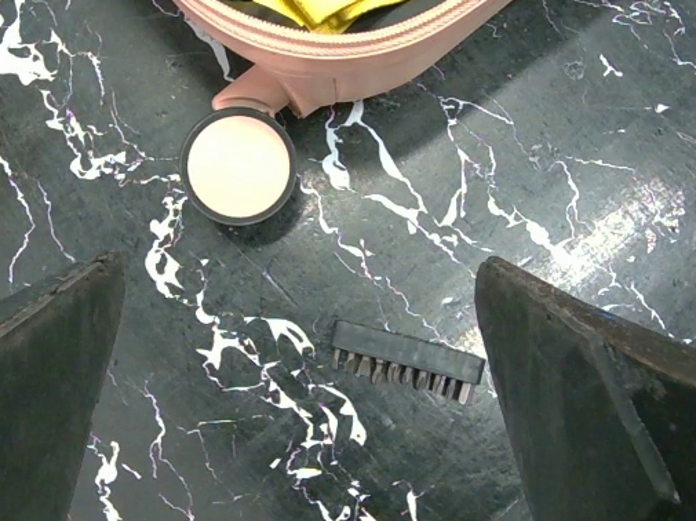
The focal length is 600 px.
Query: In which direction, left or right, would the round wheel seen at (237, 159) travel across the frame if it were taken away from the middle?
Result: Left.
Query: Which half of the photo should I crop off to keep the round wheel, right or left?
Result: Right.
